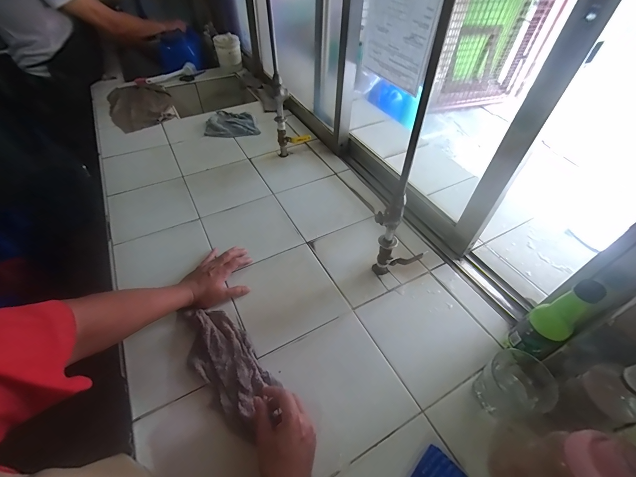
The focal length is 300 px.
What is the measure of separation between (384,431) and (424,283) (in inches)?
11.75

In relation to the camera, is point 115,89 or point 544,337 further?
point 115,89

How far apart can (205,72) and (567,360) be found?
1.688 meters

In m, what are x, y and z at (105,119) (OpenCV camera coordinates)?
(-0.801, -0.449, 1.118)

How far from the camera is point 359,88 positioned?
7.201 feet

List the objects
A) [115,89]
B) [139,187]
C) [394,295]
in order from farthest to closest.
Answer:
[115,89] → [139,187] → [394,295]

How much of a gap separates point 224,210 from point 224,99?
887 mm

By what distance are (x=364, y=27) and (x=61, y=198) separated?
1.691m

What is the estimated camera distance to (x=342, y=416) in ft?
1.531

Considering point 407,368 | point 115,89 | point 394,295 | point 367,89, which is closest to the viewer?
point 407,368

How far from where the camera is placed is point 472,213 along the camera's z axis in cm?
61.2

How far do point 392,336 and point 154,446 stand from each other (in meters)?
0.422

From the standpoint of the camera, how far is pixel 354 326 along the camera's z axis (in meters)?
0.566

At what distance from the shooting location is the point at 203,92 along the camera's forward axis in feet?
4.588

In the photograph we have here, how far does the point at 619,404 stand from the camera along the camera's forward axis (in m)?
0.345

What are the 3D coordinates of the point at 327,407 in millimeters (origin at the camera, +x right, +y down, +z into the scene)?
(15, 270, 475)

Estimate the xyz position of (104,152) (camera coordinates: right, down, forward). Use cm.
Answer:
(-69.4, -27.9, 96.3)

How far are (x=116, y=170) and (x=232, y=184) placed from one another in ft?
1.243

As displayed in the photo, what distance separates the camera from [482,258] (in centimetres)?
69.9

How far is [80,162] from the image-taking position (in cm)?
151.4

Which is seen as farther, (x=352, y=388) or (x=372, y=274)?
(x=372, y=274)

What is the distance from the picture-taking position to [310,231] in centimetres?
73.5

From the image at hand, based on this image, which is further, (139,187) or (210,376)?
(139,187)
